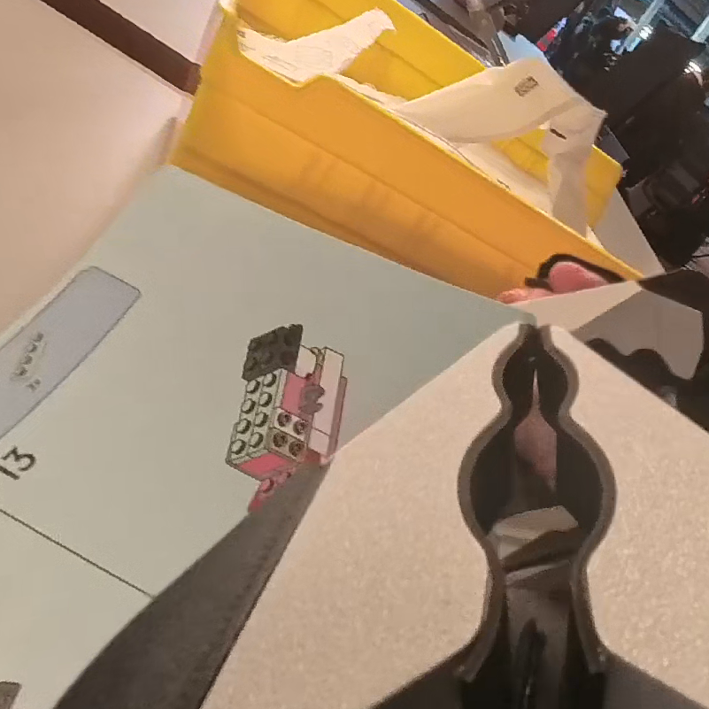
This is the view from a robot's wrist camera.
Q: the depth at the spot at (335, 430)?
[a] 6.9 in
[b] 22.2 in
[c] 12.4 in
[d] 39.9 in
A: a
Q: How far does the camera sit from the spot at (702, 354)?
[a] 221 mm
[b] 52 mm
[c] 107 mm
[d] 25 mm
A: a
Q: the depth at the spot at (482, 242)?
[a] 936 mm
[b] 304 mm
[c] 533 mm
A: b
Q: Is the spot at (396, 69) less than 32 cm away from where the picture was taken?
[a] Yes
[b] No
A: b
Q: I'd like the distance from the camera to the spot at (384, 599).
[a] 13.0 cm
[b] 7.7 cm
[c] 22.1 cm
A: b
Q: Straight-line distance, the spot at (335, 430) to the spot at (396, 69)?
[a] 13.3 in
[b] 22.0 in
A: a
